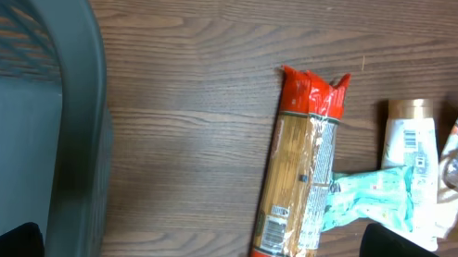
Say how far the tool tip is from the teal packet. approximately 14.7 inches
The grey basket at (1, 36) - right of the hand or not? no
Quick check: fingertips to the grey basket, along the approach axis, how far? approximately 6.0 inches
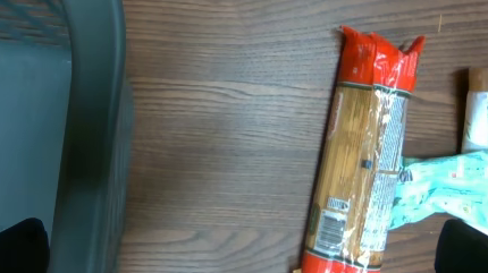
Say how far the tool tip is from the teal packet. approximately 14.6 inches
